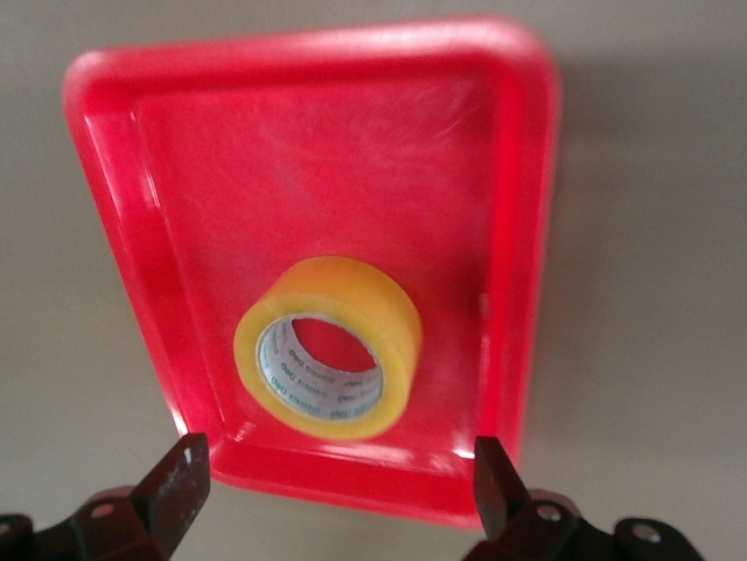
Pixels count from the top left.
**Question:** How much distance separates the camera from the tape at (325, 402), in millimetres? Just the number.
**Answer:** 310

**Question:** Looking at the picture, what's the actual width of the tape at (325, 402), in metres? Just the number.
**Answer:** 0.109

